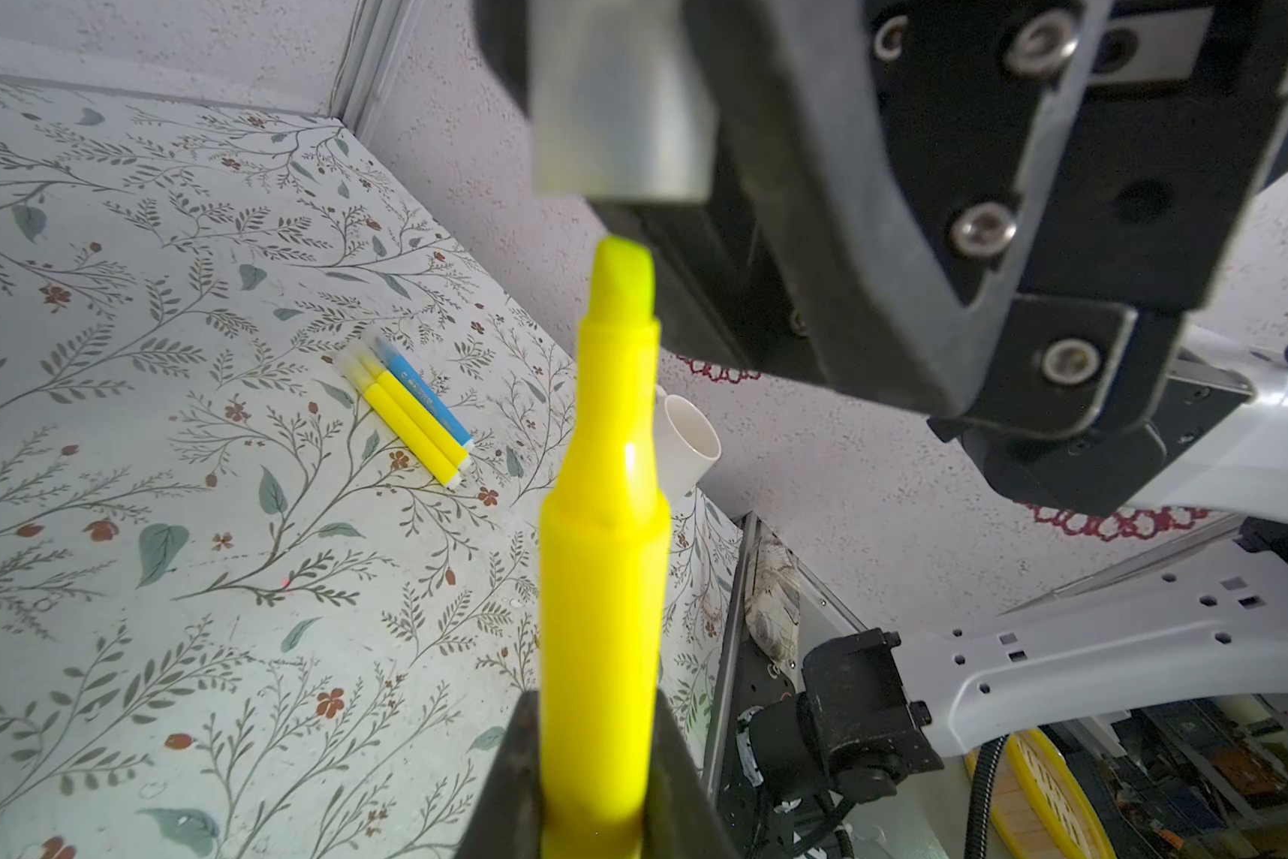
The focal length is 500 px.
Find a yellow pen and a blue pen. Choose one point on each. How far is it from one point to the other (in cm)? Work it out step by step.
Yellow pen: pixel (350, 363), depth: about 39.6 cm
Blue pen: pixel (400, 366), depth: about 41.0 cm
Gap across the image: about 3.4 cm
Depth gap = 41.0 - 39.6 = 1.4 cm
Total distance = sqrt(gap across the image^2 + depth gap^2) = sqrt(3.4^2 + 1.4^2) = 3.7 cm
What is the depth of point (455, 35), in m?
0.604
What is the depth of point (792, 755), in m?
0.363
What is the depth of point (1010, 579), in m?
0.615
